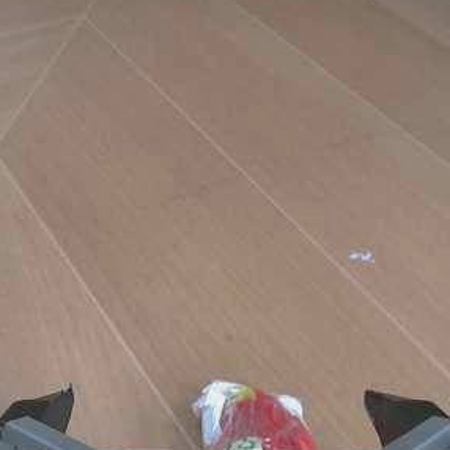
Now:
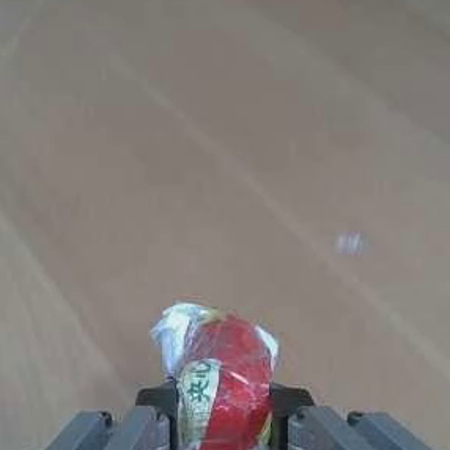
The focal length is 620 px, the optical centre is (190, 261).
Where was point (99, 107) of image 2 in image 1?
[132, 125]
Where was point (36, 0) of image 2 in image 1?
[73, 21]
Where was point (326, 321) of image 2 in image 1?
[339, 329]
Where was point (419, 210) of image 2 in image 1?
[428, 228]
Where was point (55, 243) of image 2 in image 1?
[92, 250]
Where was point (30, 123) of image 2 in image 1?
[68, 138]
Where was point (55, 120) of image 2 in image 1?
[91, 136]
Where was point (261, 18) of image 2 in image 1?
[284, 42]
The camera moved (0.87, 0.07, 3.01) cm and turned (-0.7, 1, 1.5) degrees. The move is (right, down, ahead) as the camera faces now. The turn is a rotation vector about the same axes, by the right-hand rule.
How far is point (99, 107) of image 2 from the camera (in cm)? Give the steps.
In image 1: (132, 125)
Lens distortion: small
With the camera's turn undone = (132, 125) rotated by (0.7, -1, -1.5) degrees = (117, 118)
Parallax in x = 117 - 99 = 18 px
Pixels from centre = 117 - 190 = -73 px
Depth = (focal length * move right - pixels from centre * move ahead) / parallax = (620 * 0.87 - (-73) * 3.01) / 18 = (539.4 - (-219.73)) / 18 = 759.13 / 18 = 42.2 cm
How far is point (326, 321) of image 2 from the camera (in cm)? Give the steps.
In image 1: (339, 329)
Lens distortion: small
With the camera's turn undone = (339, 329) rotated by (0.7, -1, -1.5) degrees = (329, 317)
Parallax in y = 317 - 321 = -4 px, too small to triangulate
Depth by eye ≈ 32.6 cm
